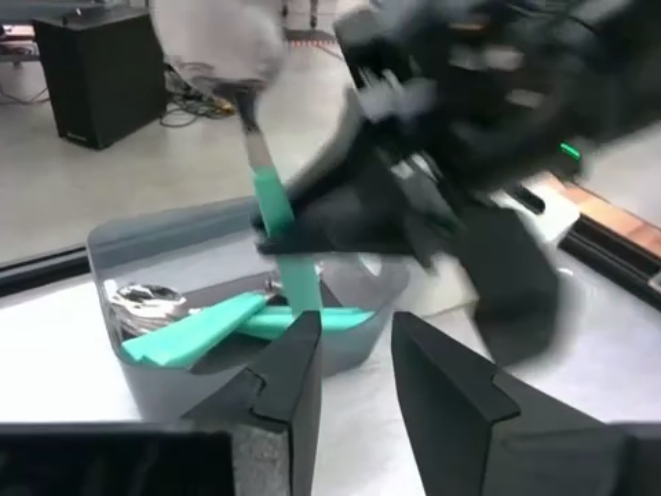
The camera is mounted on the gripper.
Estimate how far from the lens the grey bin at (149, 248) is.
about 39.5 centimetres
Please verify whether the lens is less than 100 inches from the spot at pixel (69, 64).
yes
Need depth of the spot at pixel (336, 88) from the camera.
about 341.4 centimetres
